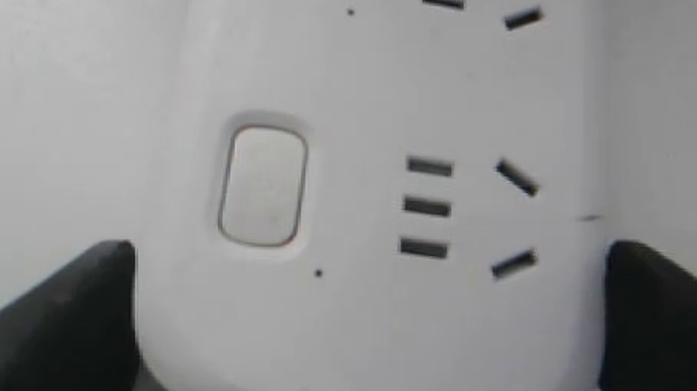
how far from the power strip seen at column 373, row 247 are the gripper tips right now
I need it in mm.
16 millimetres
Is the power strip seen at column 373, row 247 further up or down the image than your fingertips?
up
